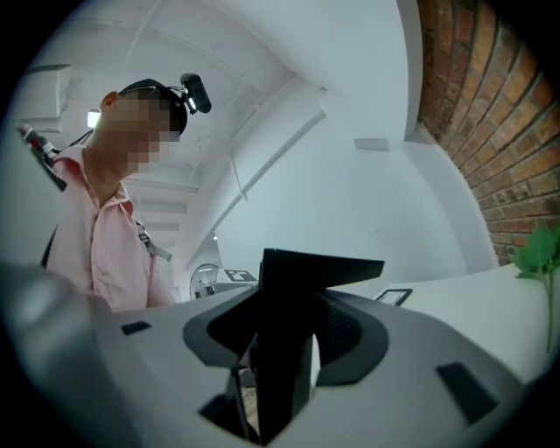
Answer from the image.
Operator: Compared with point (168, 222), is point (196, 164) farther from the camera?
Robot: no
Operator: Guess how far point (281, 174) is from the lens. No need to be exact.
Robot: 1.3 m
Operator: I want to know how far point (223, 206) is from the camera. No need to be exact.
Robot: 1.9 m
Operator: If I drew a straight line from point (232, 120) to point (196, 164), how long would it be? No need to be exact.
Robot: 1.2 m
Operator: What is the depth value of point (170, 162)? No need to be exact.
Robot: 2.0 m
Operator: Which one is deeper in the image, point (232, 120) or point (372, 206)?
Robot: point (232, 120)
